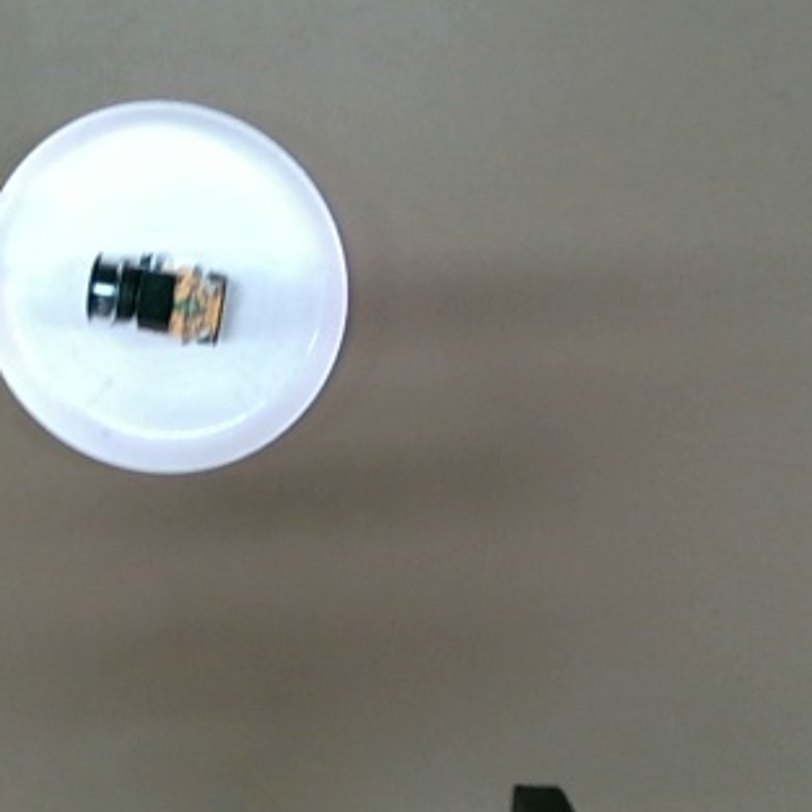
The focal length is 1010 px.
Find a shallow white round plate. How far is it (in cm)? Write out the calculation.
Location: (185, 182)
Edges: (162, 102), (162, 470)
Span in pixels = 470 - 102 = 368 px
Physical span ≈ 18.5 cm
Distance = focal length × physical span / span in pixels = 1010 × 18.5 / 368 = 50.8 cm
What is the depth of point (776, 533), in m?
0.557
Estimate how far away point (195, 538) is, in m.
0.558
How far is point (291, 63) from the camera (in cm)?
48.7
